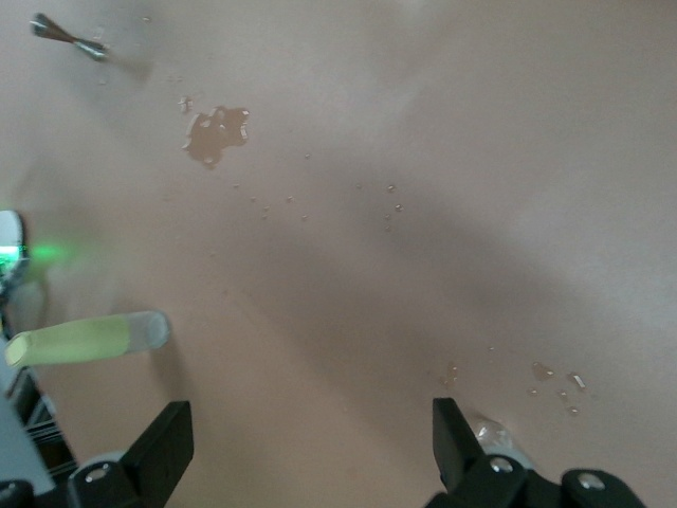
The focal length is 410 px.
1. Estimate the real-world distance between the spot at <276, 278> and the spot at <506, 171>. Answer in a sentence.
The distance from the spot at <276, 278> to the spot at <506, 171> is 37 centimeters.
2. Estimate the real-world distance between the spot at <575, 85> and the spot at <342, 221>. Answer in a sentence.
The distance from the spot at <575, 85> to the spot at <342, 221> is 33 centimeters.
3. Estimate the real-world distance between the spot at <654, 168> and the spot at <478, 415>. Answer in a sentence.
The distance from the spot at <654, 168> to the spot at <478, 415> is 33 centimeters.
4. How far does the spot at <342, 221> lie from the point of view of this shot? Answer in a sentence.
The spot at <342, 221> is at a depth of 60 centimeters.
5. Let me know the depth of the spot at <276, 278>. Answer in a sentence.
The depth of the spot at <276, 278> is 65 centimeters.
